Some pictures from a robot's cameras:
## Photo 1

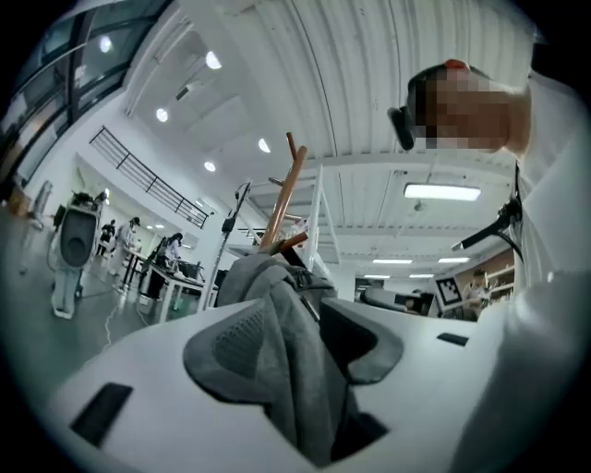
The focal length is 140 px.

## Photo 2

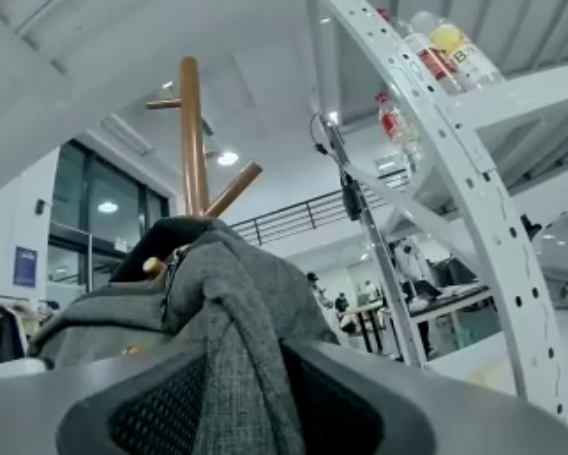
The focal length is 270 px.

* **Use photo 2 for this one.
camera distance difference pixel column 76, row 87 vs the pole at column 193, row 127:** 0.90 m
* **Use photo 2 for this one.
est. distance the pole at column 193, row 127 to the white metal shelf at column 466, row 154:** 0.36 m
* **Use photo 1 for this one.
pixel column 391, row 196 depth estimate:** 2.16 m
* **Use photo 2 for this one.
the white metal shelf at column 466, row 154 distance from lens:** 0.26 m
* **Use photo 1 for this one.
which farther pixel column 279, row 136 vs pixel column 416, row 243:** Pixel column 416, row 243
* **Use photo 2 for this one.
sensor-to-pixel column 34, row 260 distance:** 2.43 m
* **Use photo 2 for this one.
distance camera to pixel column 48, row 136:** 1.39 m
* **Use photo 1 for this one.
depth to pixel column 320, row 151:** 1.71 m
